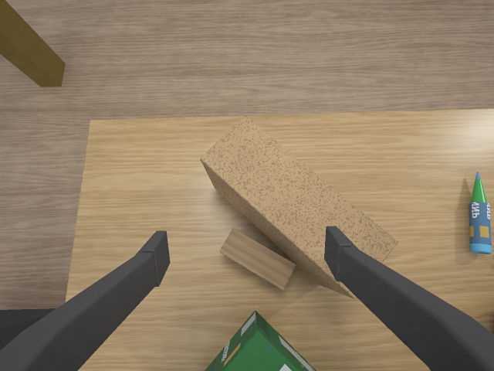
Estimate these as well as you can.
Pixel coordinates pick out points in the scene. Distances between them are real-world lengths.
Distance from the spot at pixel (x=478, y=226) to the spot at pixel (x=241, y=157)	0.273 m
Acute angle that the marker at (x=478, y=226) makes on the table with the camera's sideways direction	79 deg
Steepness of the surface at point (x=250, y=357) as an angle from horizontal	0 deg
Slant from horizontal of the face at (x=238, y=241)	0 deg
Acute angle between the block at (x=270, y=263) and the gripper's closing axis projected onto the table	31 deg
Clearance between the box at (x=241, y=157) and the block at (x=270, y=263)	0.004 m
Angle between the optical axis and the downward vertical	15 deg
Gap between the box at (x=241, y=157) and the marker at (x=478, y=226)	0.128 m
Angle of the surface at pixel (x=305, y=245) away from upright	90 deg
